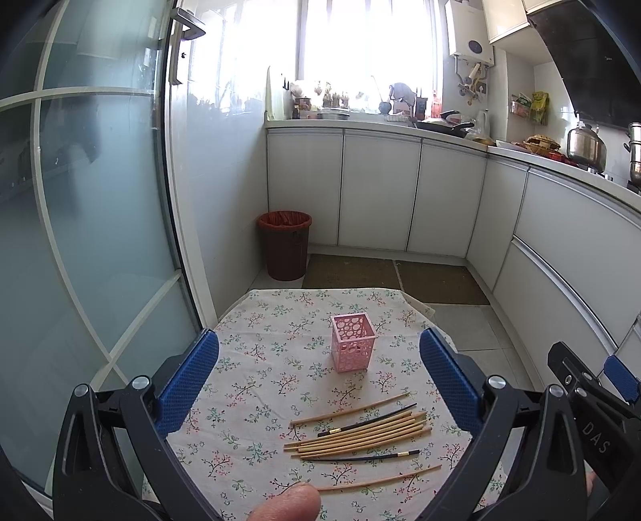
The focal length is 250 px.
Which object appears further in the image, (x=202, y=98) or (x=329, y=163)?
(x=329, y=163)

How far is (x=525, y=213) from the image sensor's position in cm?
76.2

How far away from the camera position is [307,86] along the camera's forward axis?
1.456 meters

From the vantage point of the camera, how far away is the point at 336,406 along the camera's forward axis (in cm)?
40.9

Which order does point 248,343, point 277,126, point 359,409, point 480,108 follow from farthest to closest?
point 480,108
point 277,126
point 248,343
point 359,409

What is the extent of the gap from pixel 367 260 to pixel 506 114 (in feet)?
4.641

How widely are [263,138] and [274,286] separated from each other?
2.475ft

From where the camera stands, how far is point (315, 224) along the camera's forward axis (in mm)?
1376

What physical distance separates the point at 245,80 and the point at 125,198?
0.812 meters

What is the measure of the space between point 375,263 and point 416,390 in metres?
1.024

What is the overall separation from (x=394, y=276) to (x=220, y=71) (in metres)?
1.250

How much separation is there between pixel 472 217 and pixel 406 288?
588mm

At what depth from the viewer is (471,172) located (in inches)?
43.25

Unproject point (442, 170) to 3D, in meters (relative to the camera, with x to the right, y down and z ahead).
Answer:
(0.645, -0.484, 1.128)

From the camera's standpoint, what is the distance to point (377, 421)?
37.6 cm

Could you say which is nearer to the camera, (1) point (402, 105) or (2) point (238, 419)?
(2) point (238, 419)

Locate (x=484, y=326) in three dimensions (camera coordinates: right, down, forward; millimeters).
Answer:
(762, 297, 935)

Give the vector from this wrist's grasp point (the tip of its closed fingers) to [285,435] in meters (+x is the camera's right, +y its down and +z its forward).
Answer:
(-0.060, 0.265, 0.220)

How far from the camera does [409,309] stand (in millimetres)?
640

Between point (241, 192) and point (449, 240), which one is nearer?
point (241, 192)

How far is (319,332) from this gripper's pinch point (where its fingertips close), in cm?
47.2

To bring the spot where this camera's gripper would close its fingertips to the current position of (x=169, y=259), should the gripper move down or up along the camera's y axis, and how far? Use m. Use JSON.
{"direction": "up", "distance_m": 0.041}

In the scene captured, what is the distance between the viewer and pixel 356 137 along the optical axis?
1.112 m

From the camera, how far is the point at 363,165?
3.868 ft

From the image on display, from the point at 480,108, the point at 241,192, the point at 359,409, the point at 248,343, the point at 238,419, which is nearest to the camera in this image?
the point at 238,419

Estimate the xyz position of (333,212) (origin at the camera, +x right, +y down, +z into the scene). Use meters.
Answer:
(0.073, -0.272, 1.326)

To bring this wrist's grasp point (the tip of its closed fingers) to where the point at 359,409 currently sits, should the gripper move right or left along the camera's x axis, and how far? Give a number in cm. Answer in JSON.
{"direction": "right", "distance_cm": 7.4}
